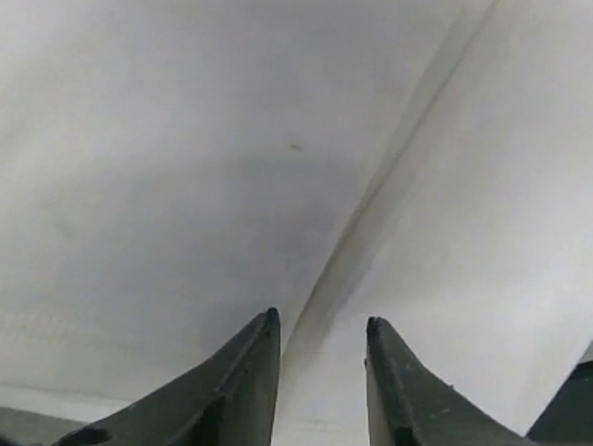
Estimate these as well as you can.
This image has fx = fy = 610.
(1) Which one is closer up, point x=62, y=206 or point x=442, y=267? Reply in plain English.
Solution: Of the two, point x=62, y=206 and point x=442, y=267, the one nearest the camera is point x=62, y=206.
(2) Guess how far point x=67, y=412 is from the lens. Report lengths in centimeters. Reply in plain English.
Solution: The camera sees point x=67, y=412 at a depth of 17.3 centimeters.
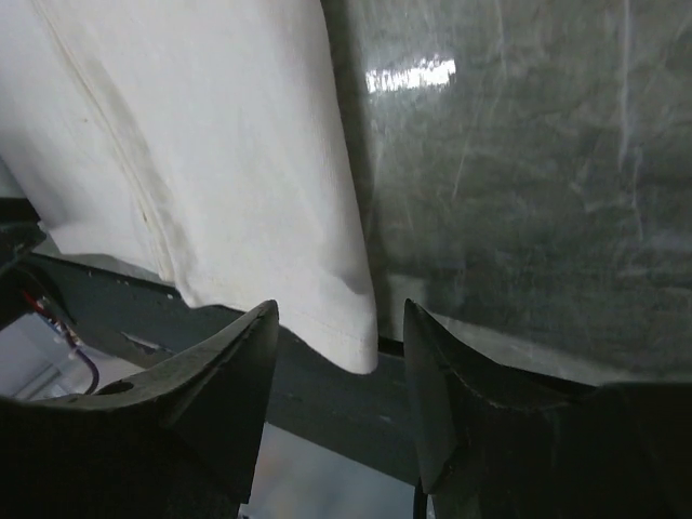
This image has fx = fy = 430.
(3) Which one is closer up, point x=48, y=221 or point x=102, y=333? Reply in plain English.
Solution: Of the two, point x=48, y=221 and point x=102, y=333, the one nearest the camera is point x=48, y=221.
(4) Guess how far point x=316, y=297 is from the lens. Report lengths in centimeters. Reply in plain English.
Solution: The camera sees point x=316, y=297 at a depth of 17.1 centimeters.
